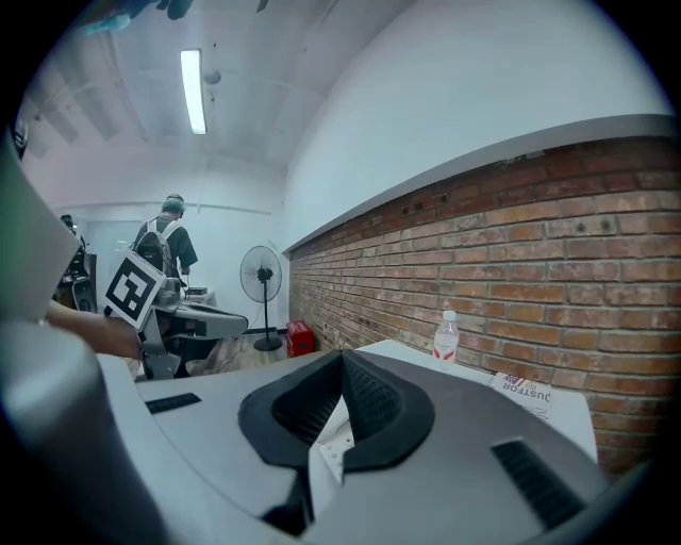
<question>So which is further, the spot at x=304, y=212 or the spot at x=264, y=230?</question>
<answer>Given the spot at x=304, y=212 and the spot at x=264, y=230, the farther one from the lens is the spot at x=264, y=230.</answer>
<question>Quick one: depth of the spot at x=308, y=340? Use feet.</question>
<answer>The distance between the camera and the spot at x=308, y=340 comes out to 4.6 ft.</answer>
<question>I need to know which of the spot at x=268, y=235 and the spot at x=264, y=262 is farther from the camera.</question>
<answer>Between the spot at x=268, y=235 and the spot at x=264, y=262, the object deeper in the scene is the spot at x=268, y=235.</answer>
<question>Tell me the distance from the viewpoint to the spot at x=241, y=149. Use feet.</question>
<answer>The spot at x=241, y=149 has a depth from the camera of 7.0 ft.</answer>
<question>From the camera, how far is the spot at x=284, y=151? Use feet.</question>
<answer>The camera is separated from the spot at x=284, y=151 by 7.7 ft.</answer>
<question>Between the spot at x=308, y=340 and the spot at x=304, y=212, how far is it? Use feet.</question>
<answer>A string stretched from the spot at x=304, y=212 to the spot at x=308, y=340 would measure 4.1 ft.</answer>
